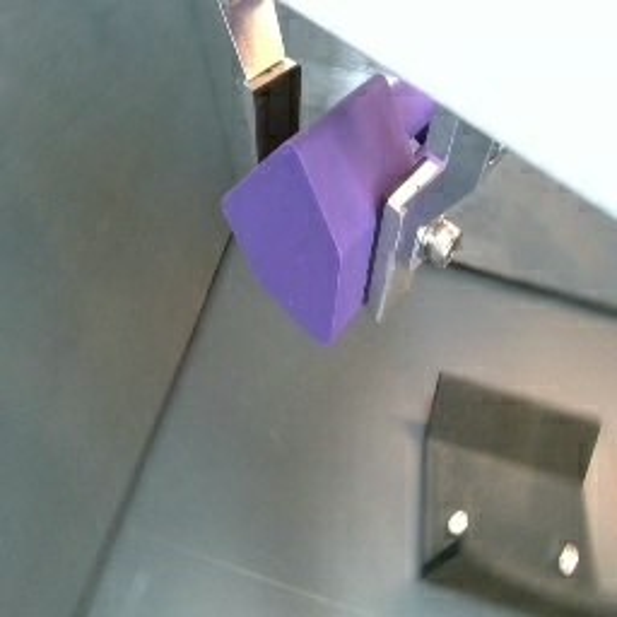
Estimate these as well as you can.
Q1. i need the depth for the spot at (415,295)
Use a full sentence.
A1. From the lens, the spot at (415,295) is about 14.5 inches away.

Q2. Are the camera and the spot at (271,181) separated by more than 6.7 inches?
A2. No

Q3. Which one's further back, the spot at (97,524) or the spot at (177,309)? Use a full sentence.
A3. Of the spot at (97,524) and the spot at (177,309), the camera is farther from the spot at (177,309).

Q4. So how far away from us is the spot at (490,150) in this picture? Tell me briefly.
A4. The spot at (490,150) sits 3.7 inches from the camera.

Q5. Who is nearer to the camera, the spot at (488,234) or the spot at (68,169)? Use a full sentence.
A5. Comparing how far the spot at (488,234) and the spot at (68,169) are from the camera, the nearer is the spot at (68,169).

Q6. Measure the straight-line distance from the spot at (271,181) to the spot at (490,150). Use a full sentence.
A6. Going straight from the spot at (271,181) to the spot at (490,150) covers 2.6 inches.

